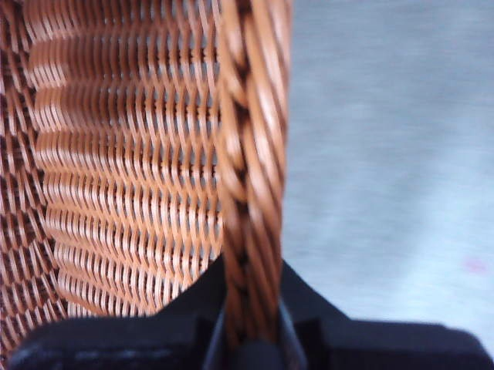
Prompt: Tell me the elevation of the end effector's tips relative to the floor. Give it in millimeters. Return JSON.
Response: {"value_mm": 125}

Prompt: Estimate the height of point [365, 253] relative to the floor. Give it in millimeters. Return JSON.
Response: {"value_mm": 0}

